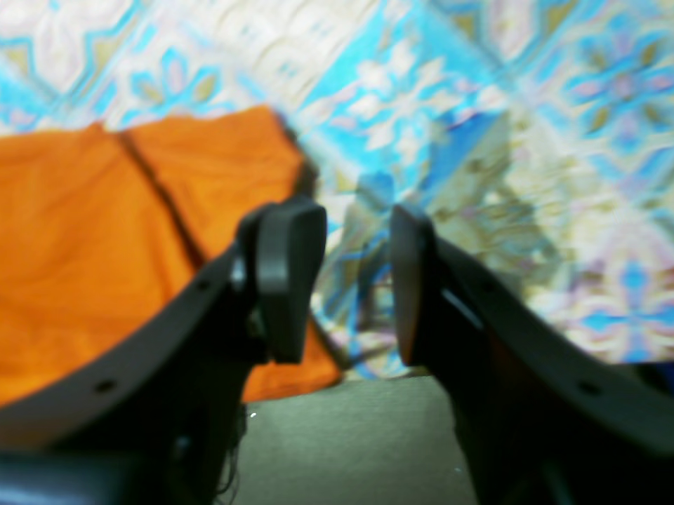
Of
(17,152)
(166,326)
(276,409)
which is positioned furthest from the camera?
(276,409)

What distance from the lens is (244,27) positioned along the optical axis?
0.21 meters

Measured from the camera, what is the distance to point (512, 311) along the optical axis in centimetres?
7.5

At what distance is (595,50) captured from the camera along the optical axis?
208mm

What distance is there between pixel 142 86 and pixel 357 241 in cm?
14.5

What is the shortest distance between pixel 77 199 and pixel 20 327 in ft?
0.26

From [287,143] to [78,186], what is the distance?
0.366 feet

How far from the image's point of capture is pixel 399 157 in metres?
0.21

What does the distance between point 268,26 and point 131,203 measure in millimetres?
119

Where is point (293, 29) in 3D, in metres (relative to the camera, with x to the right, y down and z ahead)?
(-0.023, -0.120, 0.208)

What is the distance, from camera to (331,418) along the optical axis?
1042 millimetres

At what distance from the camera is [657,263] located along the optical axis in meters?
0.22

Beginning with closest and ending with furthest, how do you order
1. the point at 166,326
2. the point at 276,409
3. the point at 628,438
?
1. the point at 628,438
2. the point at 166,326
3. the point at 276,409

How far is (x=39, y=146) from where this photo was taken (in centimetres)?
20.0

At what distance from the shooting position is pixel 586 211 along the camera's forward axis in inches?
8.41

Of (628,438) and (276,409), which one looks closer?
(628,438)

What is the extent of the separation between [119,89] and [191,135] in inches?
2.19

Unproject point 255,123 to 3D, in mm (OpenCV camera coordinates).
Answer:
(-42, -67, 200)

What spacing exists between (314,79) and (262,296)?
0.534 ft

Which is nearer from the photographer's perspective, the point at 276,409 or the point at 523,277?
the point at 523,277

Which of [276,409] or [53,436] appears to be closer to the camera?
[53,436]

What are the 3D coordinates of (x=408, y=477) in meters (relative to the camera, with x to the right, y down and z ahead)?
(0.197, 0.616, 1.041)

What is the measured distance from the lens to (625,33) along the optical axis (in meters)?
0.21
